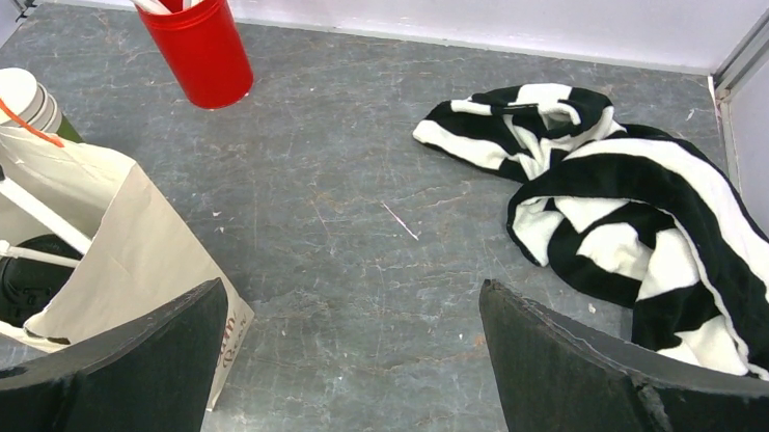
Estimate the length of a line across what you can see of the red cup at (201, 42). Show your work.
Real size ~ 9.9 cm
Edge pixels: (163, 55), (235, 31)
Size in the image = sqrt((235 - 163)**2 + (55 - 31)**2) = 76 px
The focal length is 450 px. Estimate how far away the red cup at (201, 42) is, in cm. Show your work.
Depth = focal length * real size / size in the image = 450 * 9.9 / 76 = 58.6 cm
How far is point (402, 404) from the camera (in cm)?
44.8
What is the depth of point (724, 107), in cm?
59.7
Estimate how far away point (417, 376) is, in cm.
45.9
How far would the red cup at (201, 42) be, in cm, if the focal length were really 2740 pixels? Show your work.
Depth = focal length * real size / size in the image = 2740 * 9.9 / 76 = 356.9 cm
